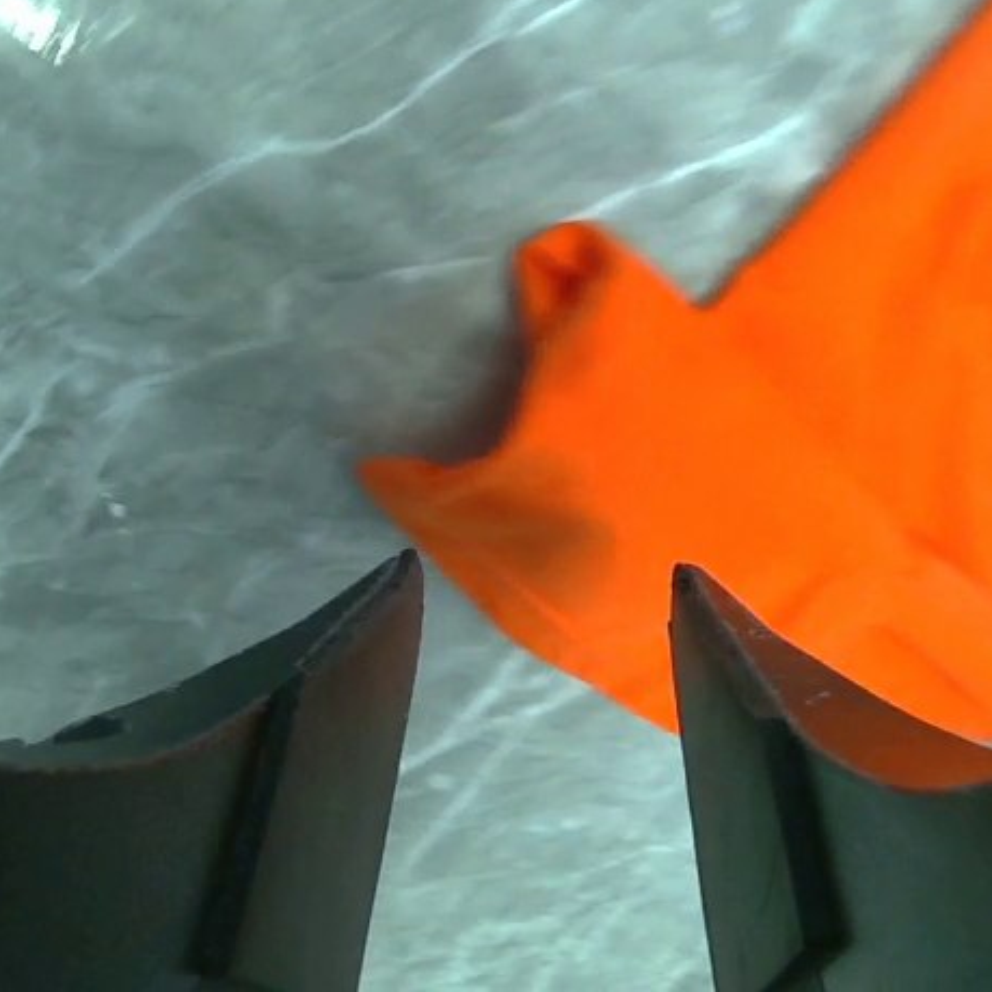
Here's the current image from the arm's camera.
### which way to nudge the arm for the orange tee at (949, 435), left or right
right

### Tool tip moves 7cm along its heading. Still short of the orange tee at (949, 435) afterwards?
yes

